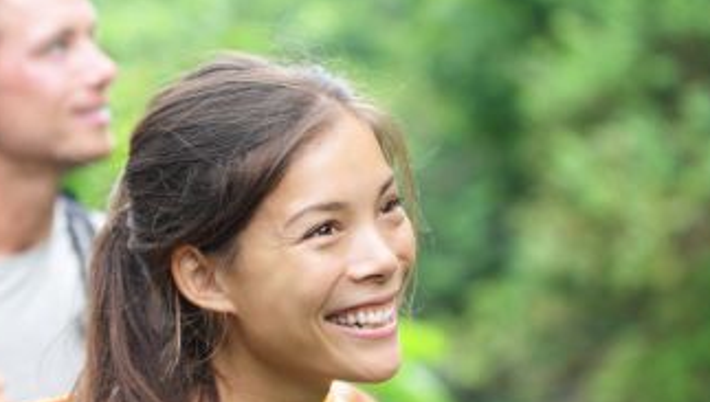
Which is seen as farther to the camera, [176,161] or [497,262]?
[497,262]

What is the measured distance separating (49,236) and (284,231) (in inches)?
56.8

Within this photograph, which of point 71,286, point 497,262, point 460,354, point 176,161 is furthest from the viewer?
point 497,262

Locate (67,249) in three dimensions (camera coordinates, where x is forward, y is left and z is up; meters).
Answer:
(3.47, 0.60, -0.10)

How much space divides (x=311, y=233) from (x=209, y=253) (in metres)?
0.16

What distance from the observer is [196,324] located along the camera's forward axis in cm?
226

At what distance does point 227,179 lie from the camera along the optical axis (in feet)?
7.08

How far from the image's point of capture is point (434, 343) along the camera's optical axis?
16.9ft

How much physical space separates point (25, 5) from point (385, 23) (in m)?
38.7

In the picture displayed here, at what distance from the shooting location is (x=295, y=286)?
7.01 ft

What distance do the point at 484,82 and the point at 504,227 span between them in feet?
8.05

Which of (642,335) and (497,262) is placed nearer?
(642,335)

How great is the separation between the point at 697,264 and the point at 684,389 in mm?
1440

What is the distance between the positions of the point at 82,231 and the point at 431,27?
26064 mm

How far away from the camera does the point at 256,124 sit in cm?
219

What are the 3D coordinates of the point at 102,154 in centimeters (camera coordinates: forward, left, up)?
(341, 52, 9)

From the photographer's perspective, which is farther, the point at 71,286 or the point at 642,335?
the point at 642,335

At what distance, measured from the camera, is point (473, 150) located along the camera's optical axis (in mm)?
29769

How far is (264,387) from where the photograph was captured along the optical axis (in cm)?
225

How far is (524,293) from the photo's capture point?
72.7 ft

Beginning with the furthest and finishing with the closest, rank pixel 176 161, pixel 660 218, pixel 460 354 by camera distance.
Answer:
pixel 460 354
pixel 660 218
pixel 176 161

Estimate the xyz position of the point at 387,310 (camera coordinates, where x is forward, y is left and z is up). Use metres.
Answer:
(2.17, -0.04, -0.14)

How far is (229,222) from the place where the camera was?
7.12 ft
